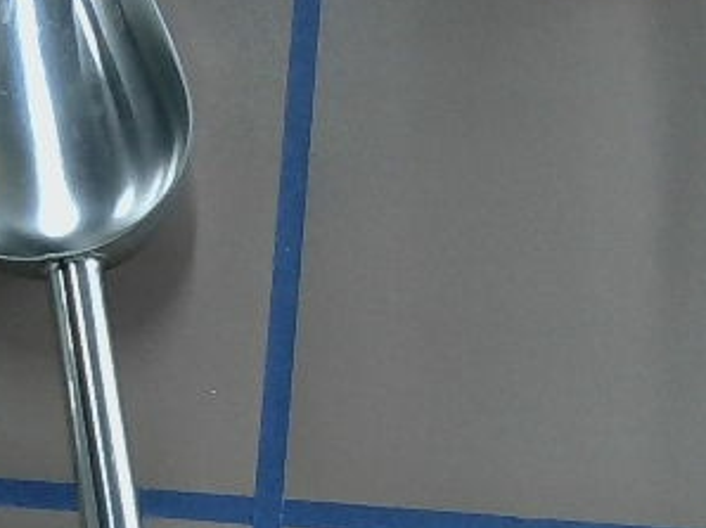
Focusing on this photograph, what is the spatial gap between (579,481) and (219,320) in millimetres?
139

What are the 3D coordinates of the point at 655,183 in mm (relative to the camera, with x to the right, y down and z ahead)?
(108, -28, 415)

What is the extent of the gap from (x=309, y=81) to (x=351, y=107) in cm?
1.9

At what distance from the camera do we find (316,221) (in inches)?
15.83

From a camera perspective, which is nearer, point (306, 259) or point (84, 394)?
point (84, 394)

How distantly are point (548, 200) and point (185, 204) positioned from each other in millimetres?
131

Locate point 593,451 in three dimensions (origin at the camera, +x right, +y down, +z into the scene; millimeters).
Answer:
(84, 66, 392)

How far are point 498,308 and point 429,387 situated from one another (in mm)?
38

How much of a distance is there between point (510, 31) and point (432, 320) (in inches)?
4.42

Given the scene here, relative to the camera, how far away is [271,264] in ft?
1.30

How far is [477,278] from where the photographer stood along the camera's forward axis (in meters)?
0.40

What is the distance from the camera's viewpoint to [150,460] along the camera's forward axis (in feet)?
1.24

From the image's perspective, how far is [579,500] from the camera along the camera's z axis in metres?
0.39

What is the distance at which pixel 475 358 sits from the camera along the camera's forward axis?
39.6cm

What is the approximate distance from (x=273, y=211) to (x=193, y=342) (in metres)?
0.06

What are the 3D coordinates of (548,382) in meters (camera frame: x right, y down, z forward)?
(0.069, 0.042, 0.396)

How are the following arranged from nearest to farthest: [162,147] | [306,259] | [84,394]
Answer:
[84,394] < [162,147] < [306,259]

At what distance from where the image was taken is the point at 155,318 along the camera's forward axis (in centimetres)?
39.0

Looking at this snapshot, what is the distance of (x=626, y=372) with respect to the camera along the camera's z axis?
39.9 centimetres

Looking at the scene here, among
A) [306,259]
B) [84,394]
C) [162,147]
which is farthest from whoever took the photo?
[306,259]

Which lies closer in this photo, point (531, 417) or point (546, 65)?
point (531, 417)

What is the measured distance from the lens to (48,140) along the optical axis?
378 millimetres

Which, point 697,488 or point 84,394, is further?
point 697,488
